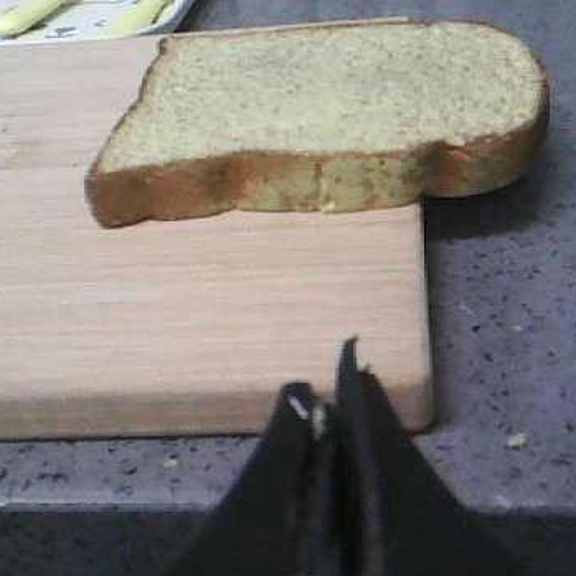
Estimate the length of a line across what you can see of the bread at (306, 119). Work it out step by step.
Physical size ≈ 14.0 cm
Opposite edges: (112, 132), (547, 104)
Apparent size = √((547 - 112)² + (132 - 104)²) = 436 px
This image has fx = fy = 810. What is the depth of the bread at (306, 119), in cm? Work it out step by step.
Distance from the camera = focal length × physical size / apparent size = 810 × 14.0 / 436 = 26.0 cm
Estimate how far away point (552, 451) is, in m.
0.181
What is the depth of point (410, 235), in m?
0.232
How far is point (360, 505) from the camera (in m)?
0.082
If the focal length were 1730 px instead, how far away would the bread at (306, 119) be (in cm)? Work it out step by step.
Distance from the camera = focal length × physical size / apparent size = 1730 × 14.0 / 436 = 55.6 cm
